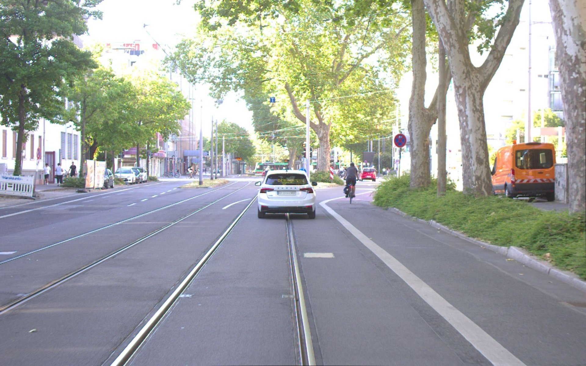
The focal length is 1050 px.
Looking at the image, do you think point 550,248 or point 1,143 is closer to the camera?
point 550,248

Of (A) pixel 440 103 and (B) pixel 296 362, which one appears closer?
(B) pixel 296 362

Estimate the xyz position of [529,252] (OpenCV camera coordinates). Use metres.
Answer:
(3.89, 1.18, 17.06)

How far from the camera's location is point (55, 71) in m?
51.0

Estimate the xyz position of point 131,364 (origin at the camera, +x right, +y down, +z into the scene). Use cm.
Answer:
(-123, 142, 807)

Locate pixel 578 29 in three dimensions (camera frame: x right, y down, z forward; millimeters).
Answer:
(4693, -2424, 17050)

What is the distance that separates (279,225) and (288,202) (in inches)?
138

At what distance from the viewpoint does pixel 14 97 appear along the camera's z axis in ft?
171

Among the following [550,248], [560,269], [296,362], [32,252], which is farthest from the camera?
[32,252]

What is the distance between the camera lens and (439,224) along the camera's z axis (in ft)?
89.5

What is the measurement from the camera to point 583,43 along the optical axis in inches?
669

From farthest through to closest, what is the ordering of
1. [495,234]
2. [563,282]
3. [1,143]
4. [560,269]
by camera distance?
1. [1,143]
2. [495,234]
3. [560,269]
4. [563,282]

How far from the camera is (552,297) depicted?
12.7m

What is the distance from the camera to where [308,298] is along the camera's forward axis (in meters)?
12.3

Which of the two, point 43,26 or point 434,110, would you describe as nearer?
point 434,110

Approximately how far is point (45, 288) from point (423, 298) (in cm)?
455

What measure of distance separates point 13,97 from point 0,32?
3445 mm

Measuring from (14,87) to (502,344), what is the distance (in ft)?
154

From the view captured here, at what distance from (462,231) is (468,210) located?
1415 mm

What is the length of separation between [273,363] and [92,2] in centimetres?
4673

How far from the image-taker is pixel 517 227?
1931cm

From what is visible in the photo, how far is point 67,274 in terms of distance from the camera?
564 inches

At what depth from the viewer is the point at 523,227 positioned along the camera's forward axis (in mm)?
18284
